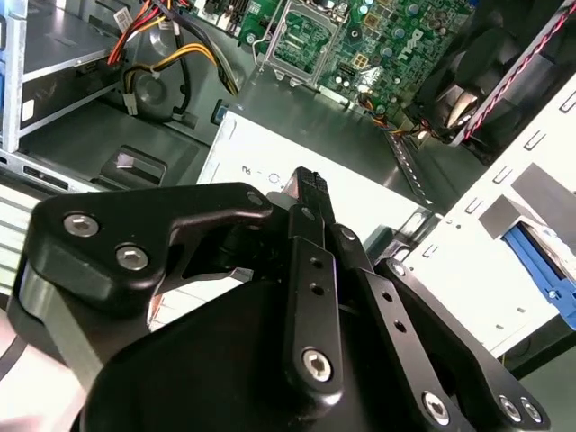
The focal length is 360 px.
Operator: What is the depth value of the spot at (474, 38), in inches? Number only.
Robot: 9.3
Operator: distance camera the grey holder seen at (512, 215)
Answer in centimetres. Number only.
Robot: 35.8
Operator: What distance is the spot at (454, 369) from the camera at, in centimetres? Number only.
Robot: 9.2
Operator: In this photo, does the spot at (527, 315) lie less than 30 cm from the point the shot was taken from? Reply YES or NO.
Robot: NO
